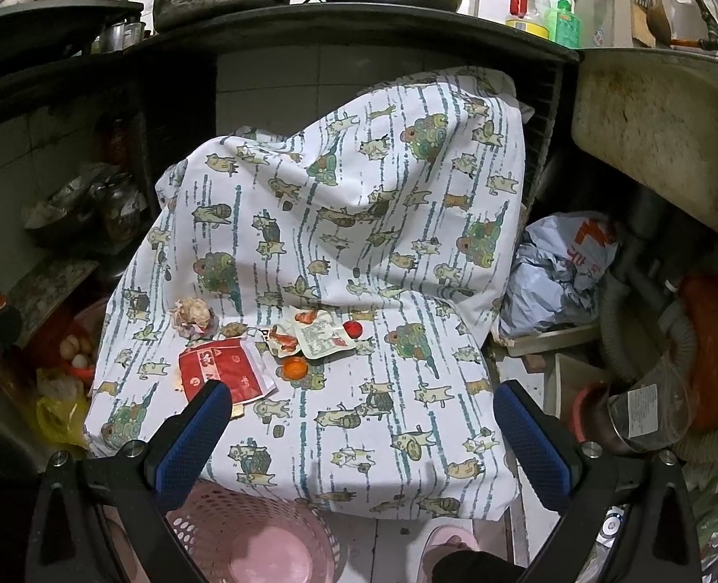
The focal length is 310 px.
Q: How far is it from the torn sauce sachet seen at column 319, row 338 over to the crinkled white plastic bag seen at column 563, row 274 (centimetres)? Roughly is fine. Tell me briefly.
A: Close to 46 cm.
Q: Can you estimate how far pixel column 230, row 123 is from the cloth-covered stand seen at column 364, row 447 (centimetres)? Roughly is fine. Tell me briefly.
A: ~84 cm
Q: What's the camera's distance to the cloth-covered stand seen at column 364, row 447 (centimetres)? Roughly is fine. Tell me briefly.
A: Close to 31 cm.
Q: Need the farther of the crumpled paper ball seen at column 192, row 316 and pixel column 398, row 261 from the camera. Answer in a sentence.
A: Pixel column 398, row 261 sits farther back.
